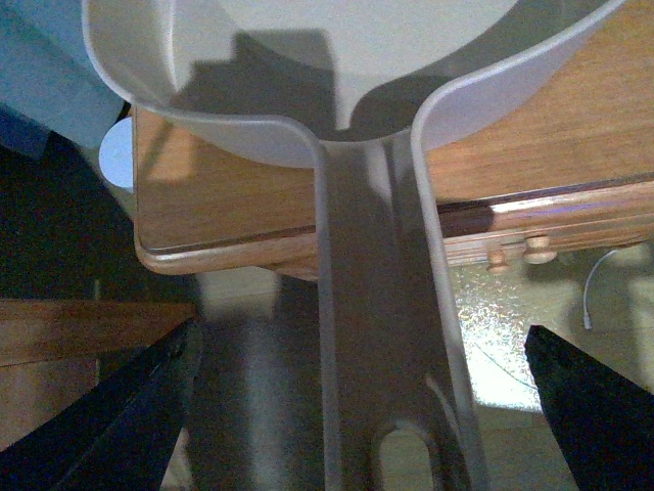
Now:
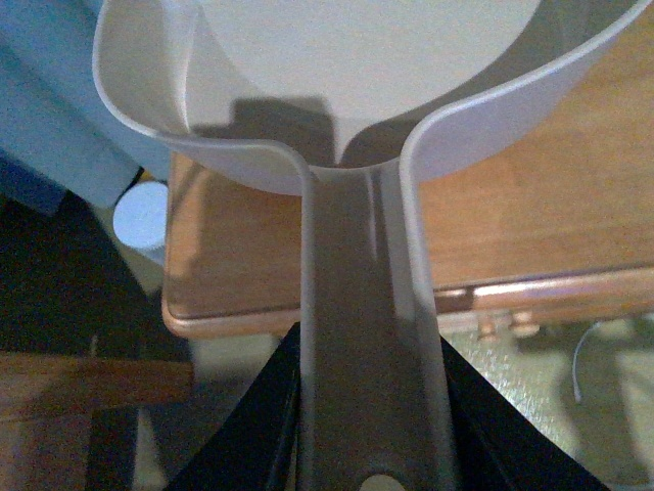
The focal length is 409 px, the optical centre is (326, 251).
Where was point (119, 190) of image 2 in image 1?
[104, 127]
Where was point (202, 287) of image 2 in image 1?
[178, 217]
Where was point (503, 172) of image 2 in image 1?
hidden
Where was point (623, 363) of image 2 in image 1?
[636, 291]
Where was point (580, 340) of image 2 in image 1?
[593, 269]
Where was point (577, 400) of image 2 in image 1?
[587, 328]
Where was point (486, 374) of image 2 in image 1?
[494, 306]
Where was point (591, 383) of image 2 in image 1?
[601, 311]
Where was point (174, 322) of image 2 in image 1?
[148, 257]
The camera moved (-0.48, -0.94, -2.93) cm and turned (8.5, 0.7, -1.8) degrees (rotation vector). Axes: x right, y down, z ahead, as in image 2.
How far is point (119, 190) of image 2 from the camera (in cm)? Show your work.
Match in image 1: (104, 127)
Lens distortion: small
Corrected for the turn = (104, 127) rotated by (-8.5, -0.7, 1.8) degrees = (108, 184)
Disparity in x = 108 - 119 = -11 px
Pixels from centre = 108 - 326 = -218 px
Depth = (focal length * move right - pixels from centre * move ahead) / disparity = (409 * (-0.48) - (-218) * (-2.93)) / (-11) = (-196.32 - 638.74) / (-11) = -835.06 / (-11) = 75.9 cm
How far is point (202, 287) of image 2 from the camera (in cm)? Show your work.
Match in image 1: (178, 217)
Lens distortion: small
Corrected for the turn = (178, 217) rotated by (-8.5, -0.7, 1.8) degrees = (173, 273)
Disparity in x = 173 - 202 = -29 px
Pixels from centre = 173 - 326 = -153 px
Depth = (focal length * move right - pixels from centre * move ahead) / disparity = (409 * (-0.48) - (-153) * (-2.93)) / (-29) = (-196.32 - 448.29) / (-29) = -644.61 / (-29) = 22.2 cm
